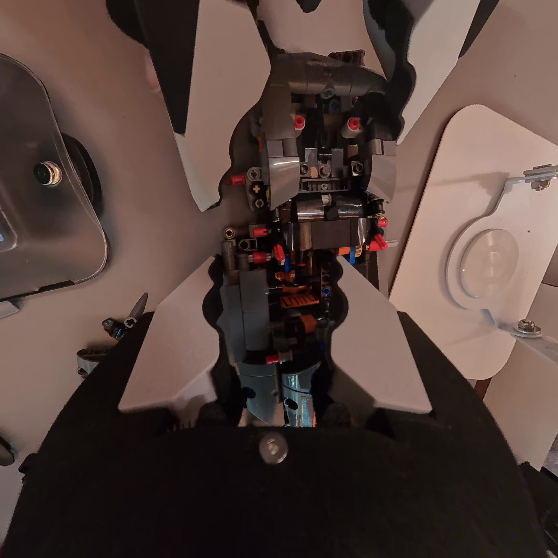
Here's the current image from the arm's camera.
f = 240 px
point <21, 195> camera range:
12.1cm.
3D distance between point <503, 2> and point <21, 195>:
33.9cm.
z offset point <54, 383> from point <211, 88>:
8.1cm.
range to point <202, 465>:
4.7cm.
true distance point <87, 68> to point <54, 383>:
19.0cm.
farther item, point <503, 2> vs point <87, 68>:
Point <503, 2>.
distance from camera to point <70, 33>:
12.6cm.
